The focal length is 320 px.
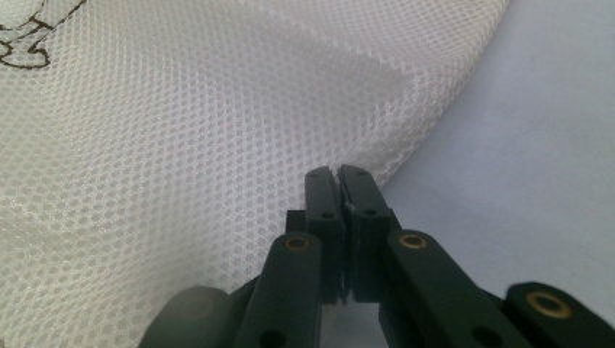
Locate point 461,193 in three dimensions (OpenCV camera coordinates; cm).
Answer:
(6.1, 0.8, 12.4)

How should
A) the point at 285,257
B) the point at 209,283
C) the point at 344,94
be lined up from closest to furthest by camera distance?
1. the point at 285,257
2. the point at 209,283
3. the point at 344,94

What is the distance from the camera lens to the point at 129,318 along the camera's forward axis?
9.0 centimetres

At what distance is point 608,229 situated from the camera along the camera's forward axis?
0.116 meters

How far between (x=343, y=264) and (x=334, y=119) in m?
0.066

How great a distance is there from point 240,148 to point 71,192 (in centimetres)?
6.2

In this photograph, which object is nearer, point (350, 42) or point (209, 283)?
point (209, 283)

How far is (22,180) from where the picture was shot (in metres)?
0.115

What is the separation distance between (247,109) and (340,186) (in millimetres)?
62

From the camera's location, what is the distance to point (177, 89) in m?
0.142

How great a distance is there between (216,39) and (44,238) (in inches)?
4.15

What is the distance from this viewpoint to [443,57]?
143mm

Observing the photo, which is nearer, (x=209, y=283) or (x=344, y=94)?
(x=209, y=283)

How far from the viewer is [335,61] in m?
0.138

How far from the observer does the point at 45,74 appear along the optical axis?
6.31 inches

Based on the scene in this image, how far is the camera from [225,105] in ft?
0.447

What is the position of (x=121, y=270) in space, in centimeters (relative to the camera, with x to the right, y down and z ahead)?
(-5.7, 3.0, 9.6)

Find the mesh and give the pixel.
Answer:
(180, 145)
